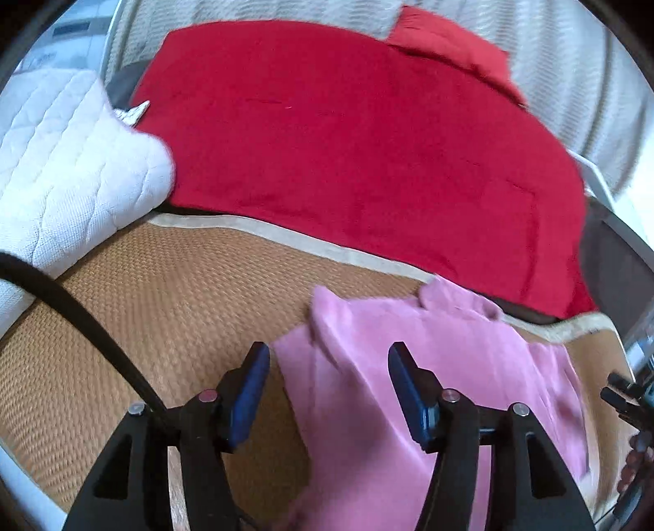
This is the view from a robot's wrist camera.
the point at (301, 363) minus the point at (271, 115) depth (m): -0.156
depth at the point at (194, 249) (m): 0.302
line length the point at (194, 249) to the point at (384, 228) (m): 0.291
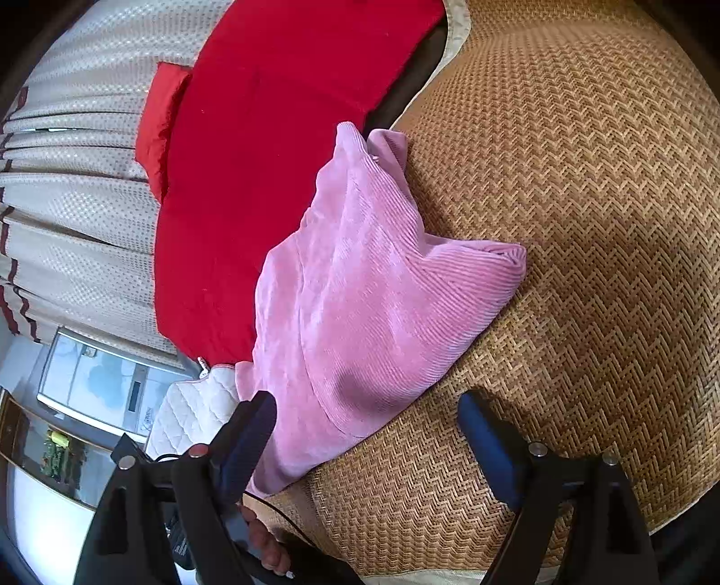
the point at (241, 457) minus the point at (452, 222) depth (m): -0.089
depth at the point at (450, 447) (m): 0.124
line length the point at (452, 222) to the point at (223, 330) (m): 0.758
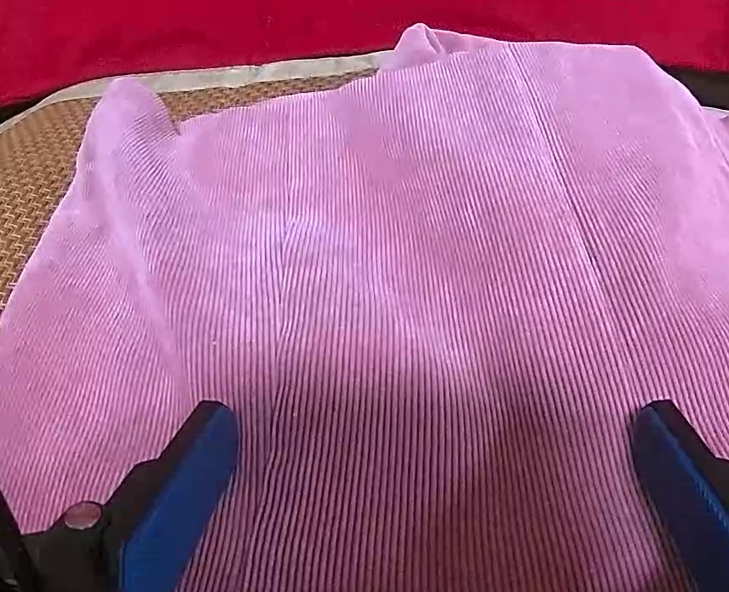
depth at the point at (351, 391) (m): 0.126
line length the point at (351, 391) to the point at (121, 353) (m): 0.066
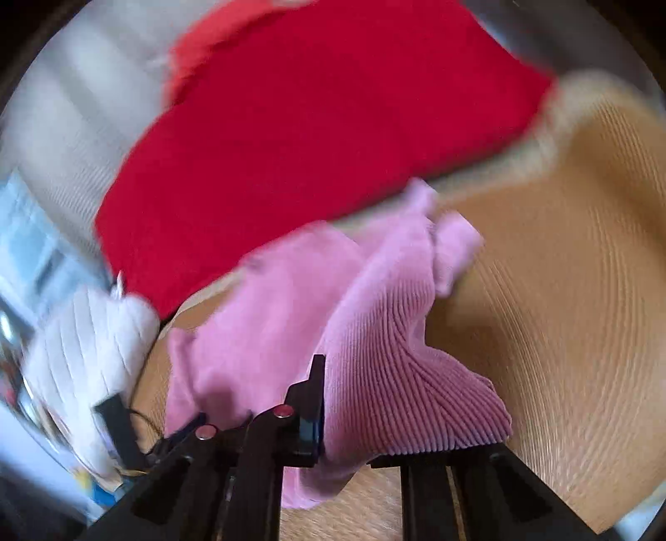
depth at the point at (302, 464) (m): 0.064
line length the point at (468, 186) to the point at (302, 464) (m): 0.400
